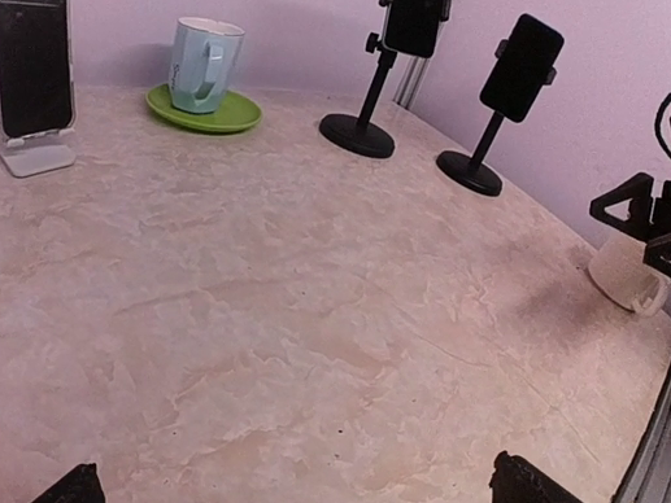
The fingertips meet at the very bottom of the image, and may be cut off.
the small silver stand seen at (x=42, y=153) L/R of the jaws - Left
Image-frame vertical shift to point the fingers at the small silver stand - Up
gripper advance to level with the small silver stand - 327 mm
